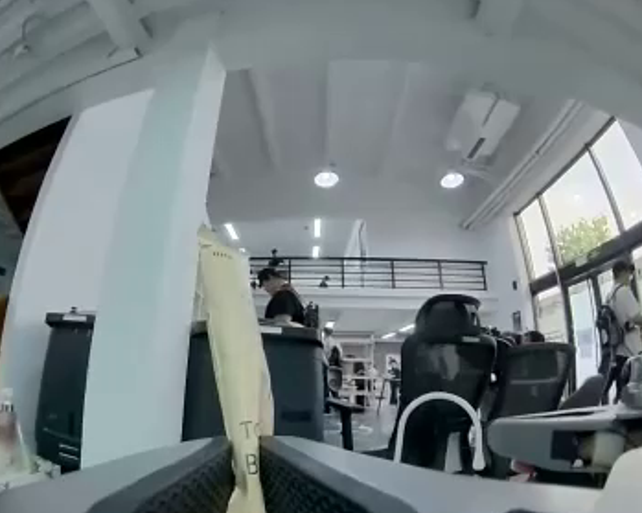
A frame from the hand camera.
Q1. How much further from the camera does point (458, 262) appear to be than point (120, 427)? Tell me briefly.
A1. It's 6522 mm deeper.

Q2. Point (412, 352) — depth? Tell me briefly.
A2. The camera is 946 mm from point (412, 352).

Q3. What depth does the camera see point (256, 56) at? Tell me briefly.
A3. Close to 1282 mm.

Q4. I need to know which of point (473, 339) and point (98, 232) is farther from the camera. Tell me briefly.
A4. Point (98, 232), by depth.

